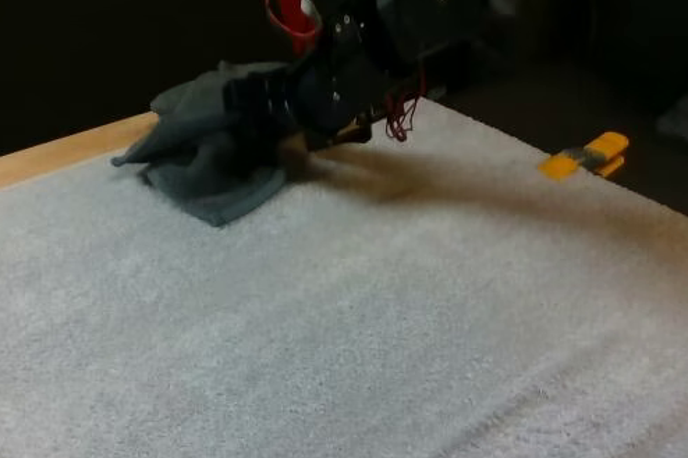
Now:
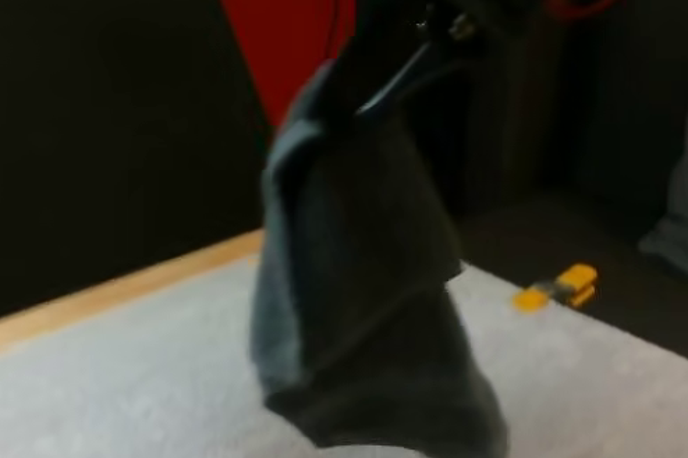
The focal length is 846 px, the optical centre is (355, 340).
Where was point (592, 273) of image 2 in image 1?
[623, 142]
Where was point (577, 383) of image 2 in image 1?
[610, 257]
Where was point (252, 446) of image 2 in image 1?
[255, 311]
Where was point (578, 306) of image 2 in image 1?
[609, 177]
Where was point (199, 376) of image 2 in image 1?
[194, 235]
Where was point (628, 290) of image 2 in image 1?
[645, 171]
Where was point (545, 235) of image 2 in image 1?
[557, 110]
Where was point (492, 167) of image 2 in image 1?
[505, 33]
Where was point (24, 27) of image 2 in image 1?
out of view
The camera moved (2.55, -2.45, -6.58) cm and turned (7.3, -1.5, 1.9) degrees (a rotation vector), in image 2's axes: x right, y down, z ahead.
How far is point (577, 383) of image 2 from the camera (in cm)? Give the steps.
Match in image 1: (610, 257)
Lens distortion: small
Without the rotation = (610, 257) rotated by (-7.3, 1.5, -1.9) degrees = (632, 356)
Disparity in x = 632 − 577 = 55 px
Pixels from centre = 632 − 355 = 277 px
Depth = (focal length × move right − pixels from centre × move ahead) / disparity = (846 × 2.55 − 277 × (-6.58)) / 55 = (2157.3 − (-1822.66)) / 55 = 3979.96 / 55 = 72.4 cm
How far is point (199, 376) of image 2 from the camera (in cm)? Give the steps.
Match in image 1: (194, 235)
Lens distortion: small
Without the rotation = (194, 235) rotated by (-7.3, 1.5, -1.9) degrees = (216, 348)
Disparity in y = 348 − 376 = -28 px
Pixels from centre = 348 − 340 = 8 px
Depth = (focal length × move down − pixels from centre × move ahead) / disparity = (846 × (-2.45) − 8 × (-6.58)) / (-28) = (-2072.7 − (-52.64)) / (-28) = -2020.06 / (-28) = 72.1 cm
